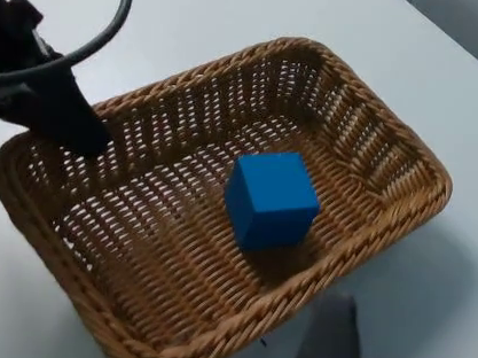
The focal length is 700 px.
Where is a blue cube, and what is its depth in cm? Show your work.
Location: (271, 200)
Edges: (265, 154), (278, 246)
Size in the image = √((278 − 265)² + (246 − 154)²) = 93 px
Real size ≈ 7.2 cm
Depth = focal length × real size / size in the image = 700 × 7.2 / 93 = 54.2 cm
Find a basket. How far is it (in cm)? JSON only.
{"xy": [128, 226], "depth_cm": 54.1}
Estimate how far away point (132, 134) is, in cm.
54.4
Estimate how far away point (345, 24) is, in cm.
75.0
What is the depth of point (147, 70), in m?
0.669
